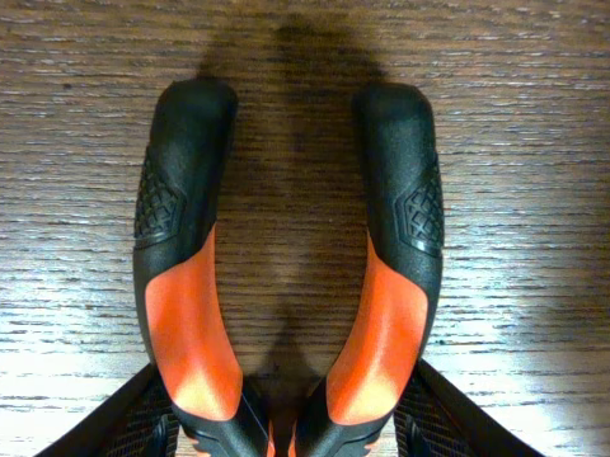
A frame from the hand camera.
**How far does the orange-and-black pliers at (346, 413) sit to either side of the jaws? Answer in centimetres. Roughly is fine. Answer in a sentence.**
The arm's lateral step to align the jaws with the orange-and-black pliers at (346, 413) is 1 cm to the right.

